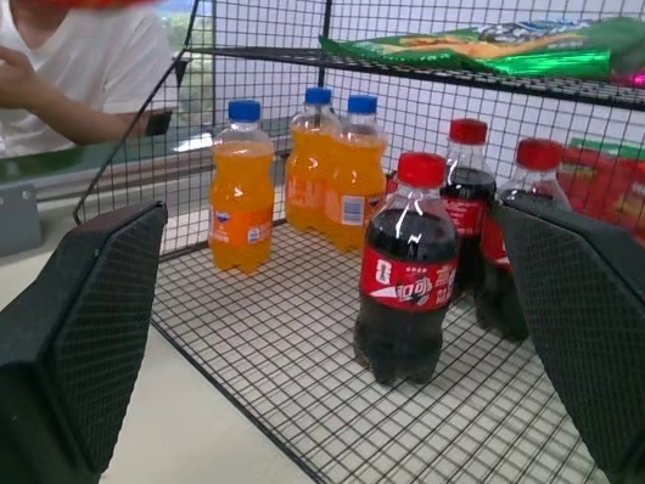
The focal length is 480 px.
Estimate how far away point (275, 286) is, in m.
0.45
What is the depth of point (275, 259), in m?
0.50
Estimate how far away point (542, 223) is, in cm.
8.4
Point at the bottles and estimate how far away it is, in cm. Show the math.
Pixel: (405, 264)
Edge pixels: (397, 381), (420, 155)
Size in the image = √((420 − 397)² + (381 − 155)²) = 227 px
Actual size ≈ 15.8 cm
Depth = focal length × actual size ÷ size in the image = 480 × 15.8 ÷ 227 = 33.4 cm
